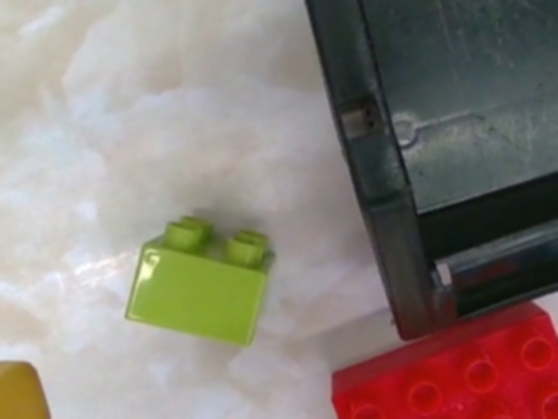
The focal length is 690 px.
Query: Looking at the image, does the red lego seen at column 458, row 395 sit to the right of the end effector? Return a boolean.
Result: true
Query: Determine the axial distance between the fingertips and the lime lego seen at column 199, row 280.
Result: approx. 68 mm
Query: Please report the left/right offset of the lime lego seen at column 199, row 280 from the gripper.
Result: 46 mm to the left
